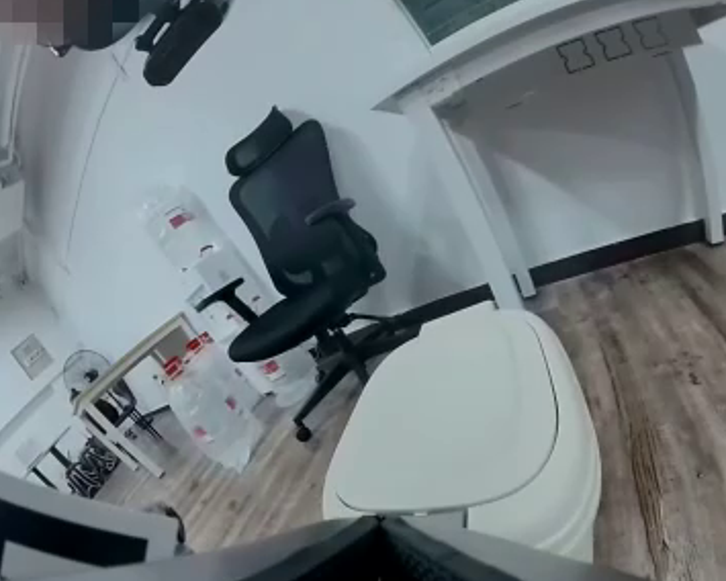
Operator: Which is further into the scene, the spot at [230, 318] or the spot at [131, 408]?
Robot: The spot at [131, 408]
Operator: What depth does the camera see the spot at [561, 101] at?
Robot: About 0.84 m
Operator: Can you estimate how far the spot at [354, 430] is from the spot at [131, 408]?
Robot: About 3.17 m
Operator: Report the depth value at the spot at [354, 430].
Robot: About 0.27 m
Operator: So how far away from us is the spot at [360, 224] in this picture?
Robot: About 1.32 m
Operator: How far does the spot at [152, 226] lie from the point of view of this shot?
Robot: About 1.47 m
